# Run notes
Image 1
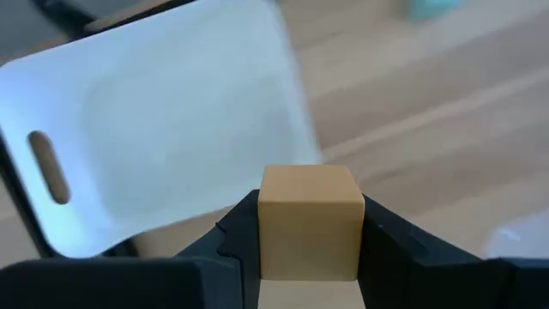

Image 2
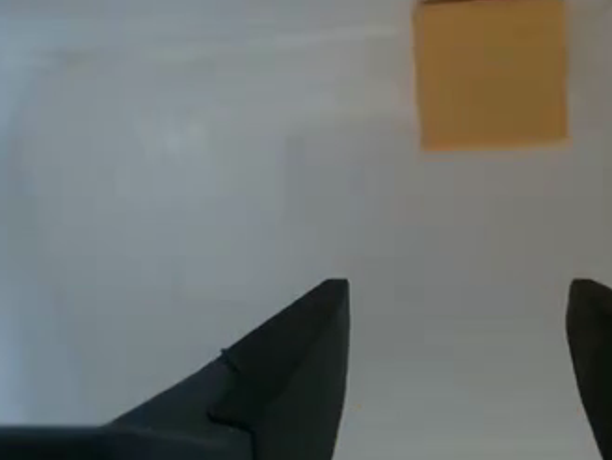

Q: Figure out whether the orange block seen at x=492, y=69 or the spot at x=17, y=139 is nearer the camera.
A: the orange block seen at x=492, y=69
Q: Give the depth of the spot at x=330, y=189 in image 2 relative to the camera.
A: 6.3 inches
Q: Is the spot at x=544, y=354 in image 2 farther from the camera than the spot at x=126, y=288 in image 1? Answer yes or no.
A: yes
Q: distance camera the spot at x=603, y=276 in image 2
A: 6.0 inches
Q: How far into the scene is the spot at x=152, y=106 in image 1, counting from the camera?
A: 9.8 inches
